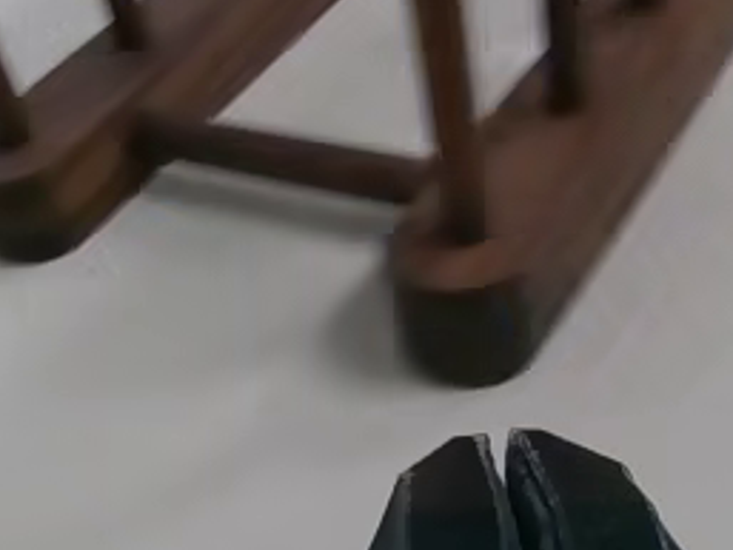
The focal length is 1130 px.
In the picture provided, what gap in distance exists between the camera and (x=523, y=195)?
0.178 meters

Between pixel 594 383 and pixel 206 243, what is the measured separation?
0.084 meters

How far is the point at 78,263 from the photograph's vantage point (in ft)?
0.727

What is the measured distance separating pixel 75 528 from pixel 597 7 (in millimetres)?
137

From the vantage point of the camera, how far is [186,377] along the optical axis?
18.8 centimetres

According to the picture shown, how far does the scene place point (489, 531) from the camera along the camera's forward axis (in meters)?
0.076

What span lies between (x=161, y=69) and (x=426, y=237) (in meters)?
0.093

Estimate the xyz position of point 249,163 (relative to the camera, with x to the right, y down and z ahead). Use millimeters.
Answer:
(-22, -21, 217)

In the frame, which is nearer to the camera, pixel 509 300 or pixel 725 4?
pixel 509 300

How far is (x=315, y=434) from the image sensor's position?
0.568ft

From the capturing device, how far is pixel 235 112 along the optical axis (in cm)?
25.5

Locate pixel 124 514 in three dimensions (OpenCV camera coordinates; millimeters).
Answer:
(-36, 36, 166)

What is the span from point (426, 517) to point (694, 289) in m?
0.116

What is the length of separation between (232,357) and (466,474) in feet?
0.356

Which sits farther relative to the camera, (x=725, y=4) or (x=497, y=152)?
(x=725, y=4)

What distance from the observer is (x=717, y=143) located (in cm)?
21.3

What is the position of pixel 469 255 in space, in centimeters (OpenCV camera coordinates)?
(1.5, -0.3, 16.9)

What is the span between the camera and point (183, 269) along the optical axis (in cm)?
21.3

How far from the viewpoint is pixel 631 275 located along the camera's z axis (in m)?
0.189

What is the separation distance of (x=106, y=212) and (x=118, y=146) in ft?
0.044
